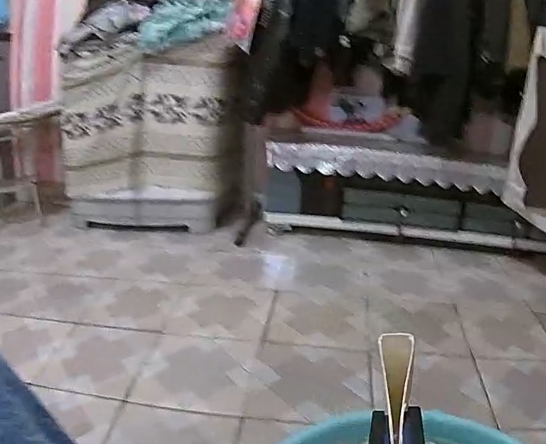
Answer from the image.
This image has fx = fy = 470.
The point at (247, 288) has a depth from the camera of 63 inches.
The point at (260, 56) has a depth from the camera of 67 inches.
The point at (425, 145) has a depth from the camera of 80 inches.
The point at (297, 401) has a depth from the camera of 41 inches.
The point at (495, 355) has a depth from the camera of 47 inches.
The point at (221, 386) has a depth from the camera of 43 inches.
